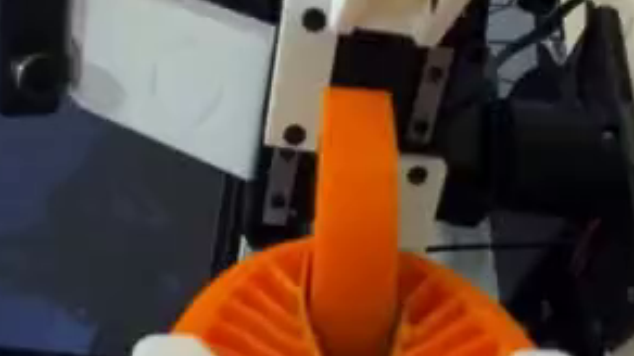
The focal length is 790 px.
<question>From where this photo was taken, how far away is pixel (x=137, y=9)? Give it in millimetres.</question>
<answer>310 mm</answer>
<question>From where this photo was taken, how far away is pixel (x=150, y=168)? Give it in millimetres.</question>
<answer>2403 mm</answer>
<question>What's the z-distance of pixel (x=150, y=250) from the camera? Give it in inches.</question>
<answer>90.4 in</answer>
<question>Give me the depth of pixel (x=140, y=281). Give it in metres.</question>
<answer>2.254 m</answer>
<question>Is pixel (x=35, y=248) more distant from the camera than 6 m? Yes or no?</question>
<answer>No</answer>
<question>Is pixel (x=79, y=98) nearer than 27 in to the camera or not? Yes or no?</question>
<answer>Yes</answer>
